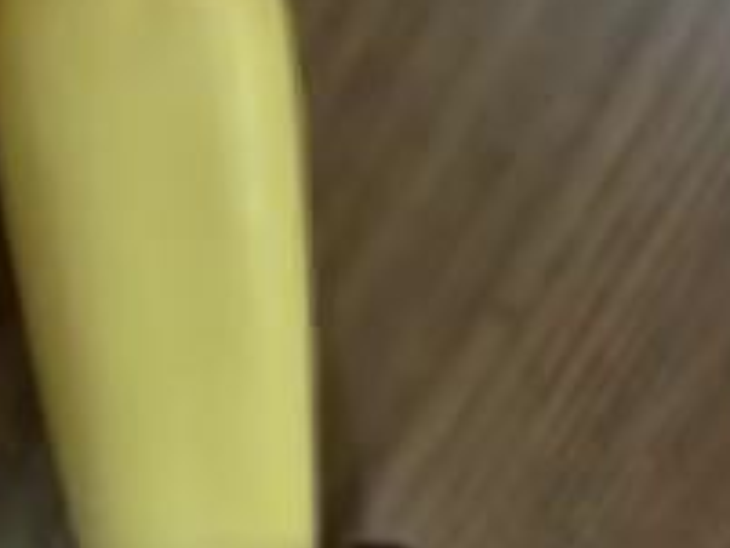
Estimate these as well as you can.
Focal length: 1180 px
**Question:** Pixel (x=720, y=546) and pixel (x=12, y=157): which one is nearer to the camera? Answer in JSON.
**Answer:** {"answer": "pixel (x=12, y=157)"}

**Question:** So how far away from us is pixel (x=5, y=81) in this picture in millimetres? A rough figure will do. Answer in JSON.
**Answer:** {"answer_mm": 81}

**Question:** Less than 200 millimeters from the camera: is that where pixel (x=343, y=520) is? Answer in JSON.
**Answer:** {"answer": true}

